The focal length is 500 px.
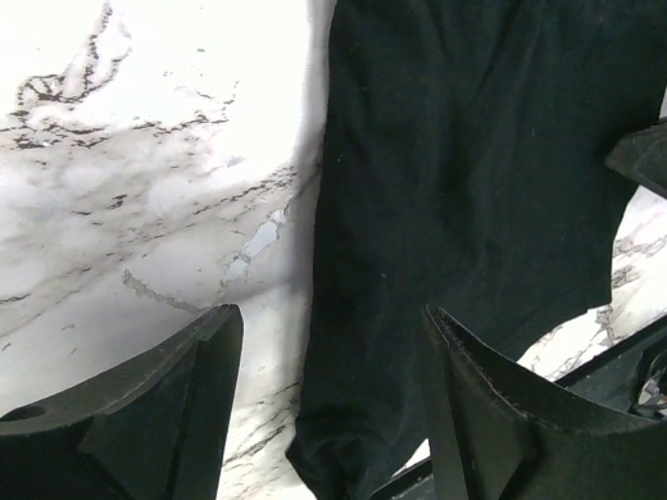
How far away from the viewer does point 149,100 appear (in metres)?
0.119

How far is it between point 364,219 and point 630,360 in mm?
305

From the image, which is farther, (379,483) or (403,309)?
(379,483)

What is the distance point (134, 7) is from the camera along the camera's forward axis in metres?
0.110

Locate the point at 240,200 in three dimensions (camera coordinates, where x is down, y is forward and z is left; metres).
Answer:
(-0.014, 0.143, 0.026)

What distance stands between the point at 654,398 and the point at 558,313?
22.9 centimetres

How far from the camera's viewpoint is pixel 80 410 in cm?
7.3

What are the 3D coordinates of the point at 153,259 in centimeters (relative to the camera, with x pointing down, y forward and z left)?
(0.3, 13.7, 4.8)

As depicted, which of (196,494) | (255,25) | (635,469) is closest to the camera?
(635,469)

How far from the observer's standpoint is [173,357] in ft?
0.330

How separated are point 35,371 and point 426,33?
5.45 inches

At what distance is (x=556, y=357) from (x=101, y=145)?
27.3cm

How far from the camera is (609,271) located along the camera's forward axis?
0.262 metres

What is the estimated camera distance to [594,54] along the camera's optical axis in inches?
7.49

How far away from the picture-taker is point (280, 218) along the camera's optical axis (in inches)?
6.00

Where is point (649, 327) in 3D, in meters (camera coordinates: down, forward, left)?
(0.058, 0.364, -0.236)

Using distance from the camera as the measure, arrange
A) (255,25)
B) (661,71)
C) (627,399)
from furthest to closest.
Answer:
(627,399) → (661,71) → (255,25)

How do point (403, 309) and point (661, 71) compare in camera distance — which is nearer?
point (403, 309)

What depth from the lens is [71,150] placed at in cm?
11.5

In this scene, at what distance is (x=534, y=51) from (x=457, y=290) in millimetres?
90

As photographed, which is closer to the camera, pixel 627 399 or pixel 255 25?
pixel 255 25

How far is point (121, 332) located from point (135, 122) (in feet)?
0.191

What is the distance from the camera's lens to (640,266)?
1.006 feet
